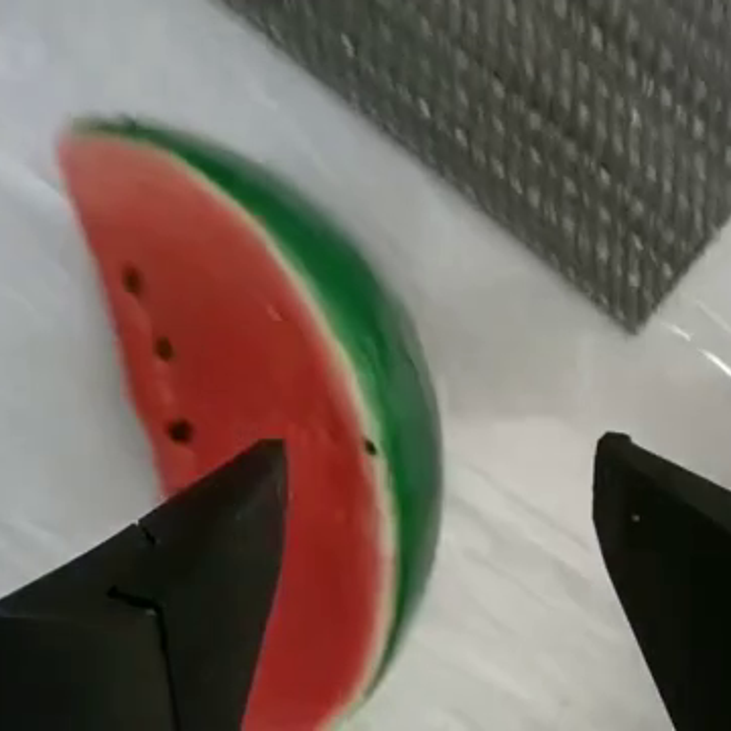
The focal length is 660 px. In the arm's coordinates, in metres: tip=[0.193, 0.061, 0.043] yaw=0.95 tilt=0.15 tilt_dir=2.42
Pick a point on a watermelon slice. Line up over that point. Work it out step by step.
Watermelon slice: pixel (256, 360)
Spot straight below the gripper: (432, 393)
Error right in the picture: about -0.036 m
Error up in the picture: about 0.015 m
Picture right, in the arm's axes = (cos(yaw), sin(yaw)) = (cos(0.95), sin(0.95)) = (0.582, 0.813)
Picture up, in the arm's axes = (-sin(yaw), cos(yaw)) = (-0.813, 0.582)
Move = error right * picture right + error up * picture up = -0.036 * (0.582, 0.813) + 0.015 * (-0.813, 0.582) = (-0.033, -0.021) m
New position = tip + move = (0.193, 0.061) + (-0.033, -0.021) = (0.160, 0.040) m
Length of the move = sqrt((-0.033)^2 + (-0.021)^2) = 0.039 m
Already lined up (within 0.02 m)? 0.039 >= 0.02, so no
